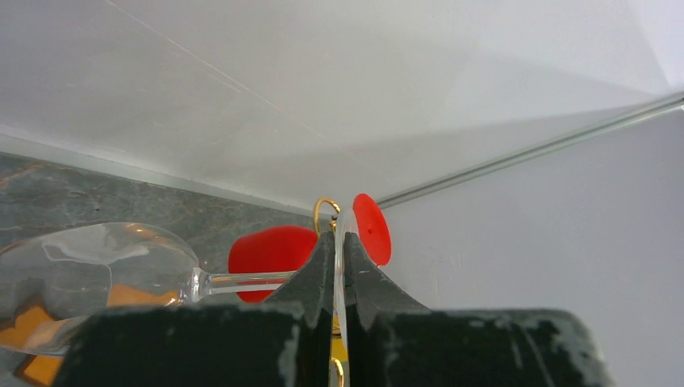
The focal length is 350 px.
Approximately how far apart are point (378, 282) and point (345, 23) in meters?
0.352

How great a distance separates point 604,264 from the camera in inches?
32.48

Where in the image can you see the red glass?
(270,251)

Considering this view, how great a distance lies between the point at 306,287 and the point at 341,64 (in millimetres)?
398

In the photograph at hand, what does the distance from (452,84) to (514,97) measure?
173mm

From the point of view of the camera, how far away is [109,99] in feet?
1.299

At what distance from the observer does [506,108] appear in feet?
2.216

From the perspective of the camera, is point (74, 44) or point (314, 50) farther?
point (314, 50)

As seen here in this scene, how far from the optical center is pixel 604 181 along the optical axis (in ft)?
2.801

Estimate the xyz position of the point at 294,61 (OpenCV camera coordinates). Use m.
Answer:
(-0.063, -0.157, 0.411)

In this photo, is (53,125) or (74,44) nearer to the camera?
(74,44)

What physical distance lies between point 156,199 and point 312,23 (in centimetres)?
36.8

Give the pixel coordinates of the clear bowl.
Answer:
(89,274)

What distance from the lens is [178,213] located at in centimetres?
57.2

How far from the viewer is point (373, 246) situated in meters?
0.341

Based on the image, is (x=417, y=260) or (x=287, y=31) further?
(x=417, y=260)

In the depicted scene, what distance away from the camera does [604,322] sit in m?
0.806

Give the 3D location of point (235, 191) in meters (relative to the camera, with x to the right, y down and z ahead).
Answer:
(-0.232, -0.006, 0.717)

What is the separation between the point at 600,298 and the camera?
81.7 centimetres
